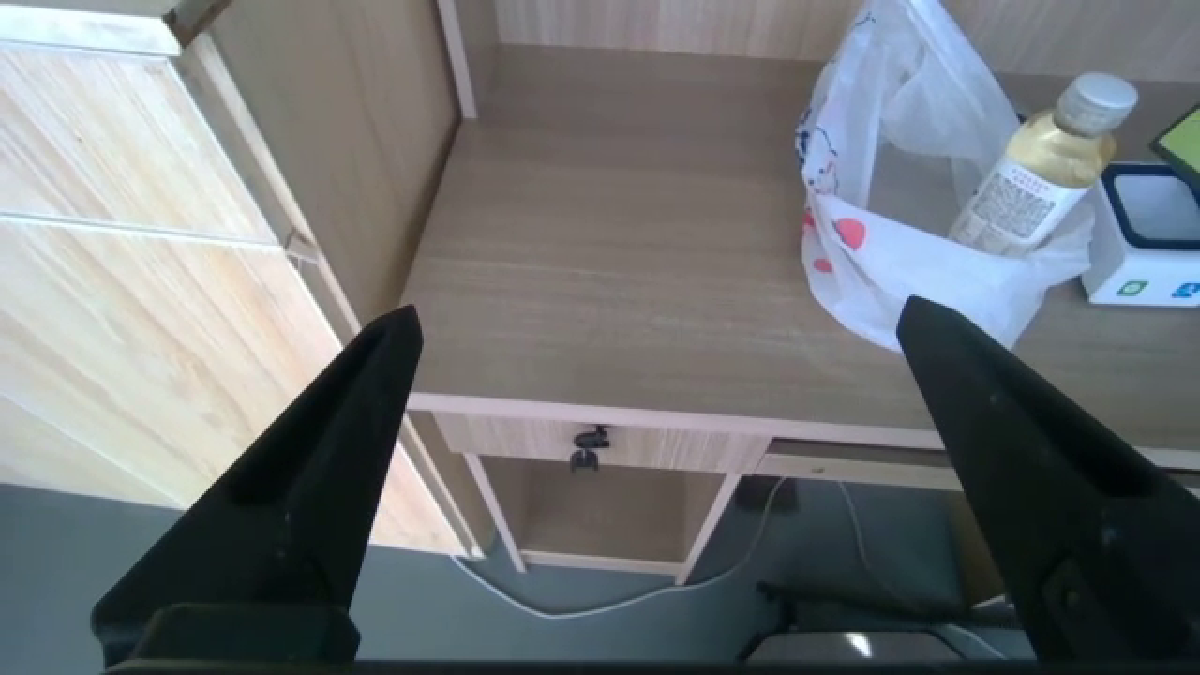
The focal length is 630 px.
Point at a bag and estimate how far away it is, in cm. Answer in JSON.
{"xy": [906, 130], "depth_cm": 60.3}
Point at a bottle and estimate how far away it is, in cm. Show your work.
Pixel: (1060, 150)
Endpoints: (1011, 141), (1085, 193)
Span in pixels = √((1085 - 1011)² + (193 - 141)²) = 90 px
Physical span ≈ 5.9 cm
Distance from the camera = focal length · physical span / span in pixels = 630 · 5.9 / 90 = 41.3 cm
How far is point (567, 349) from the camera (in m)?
0.482
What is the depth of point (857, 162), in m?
0.523
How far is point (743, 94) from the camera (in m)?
0.672
